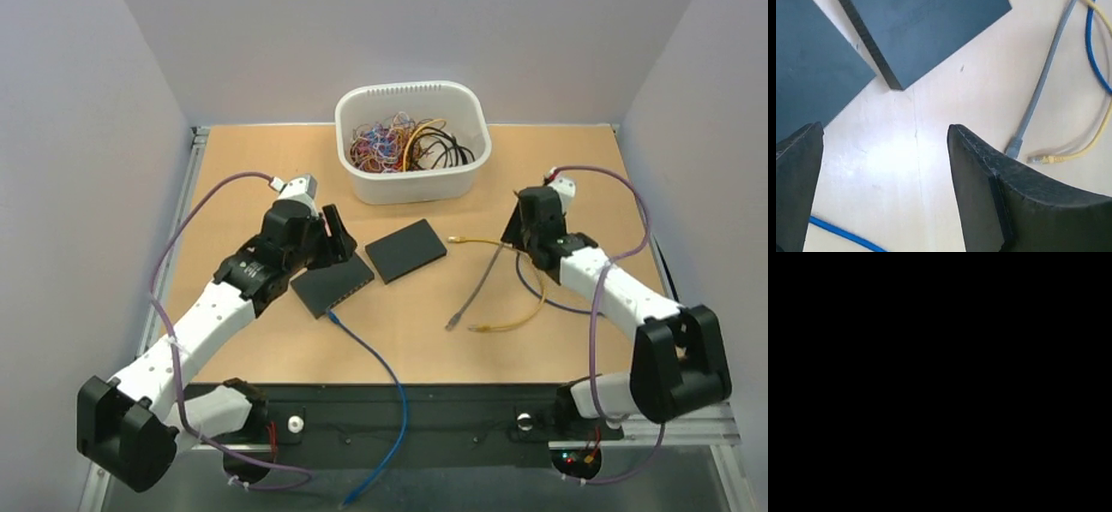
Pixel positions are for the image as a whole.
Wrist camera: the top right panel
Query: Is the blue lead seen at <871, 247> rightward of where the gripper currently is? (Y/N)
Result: N.
